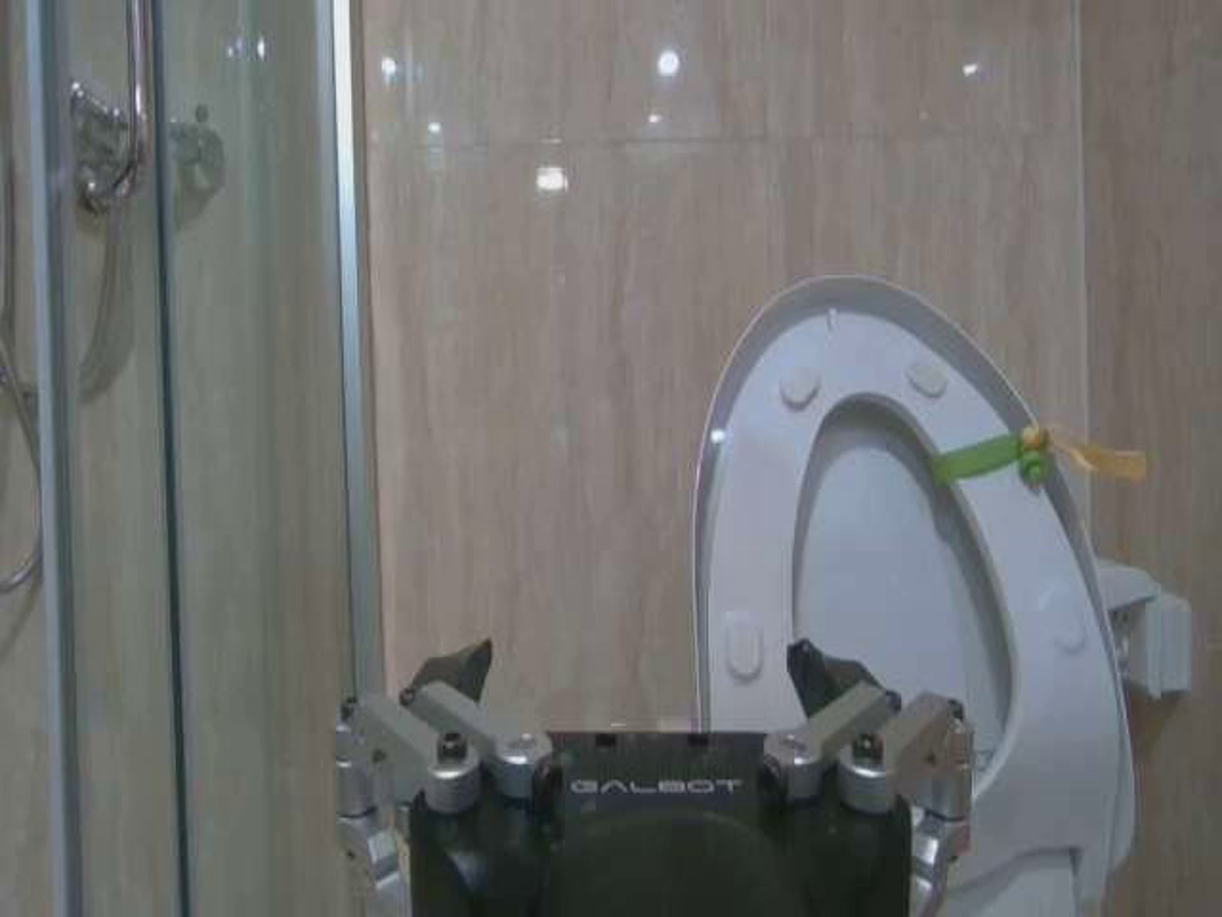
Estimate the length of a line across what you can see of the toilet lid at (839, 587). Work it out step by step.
True span ≈ 36.6 cm
Edges: (698, 592), (1093, 580)
Apparent span = √((1093 - 698)² + (592 - 580)²) = 395 px
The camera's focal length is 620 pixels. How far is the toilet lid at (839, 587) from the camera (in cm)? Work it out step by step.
Depth = focal length × true span / apparent span = 620 × 36.6 / 395 = 57.4 cm
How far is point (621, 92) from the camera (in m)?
0.93
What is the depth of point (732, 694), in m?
0.56
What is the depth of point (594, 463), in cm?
91.3
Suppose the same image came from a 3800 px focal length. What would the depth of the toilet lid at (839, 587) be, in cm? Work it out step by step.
Depth = focal length × true span / apparent span = 3800 × 36.6 / 395 = 352.1 cm
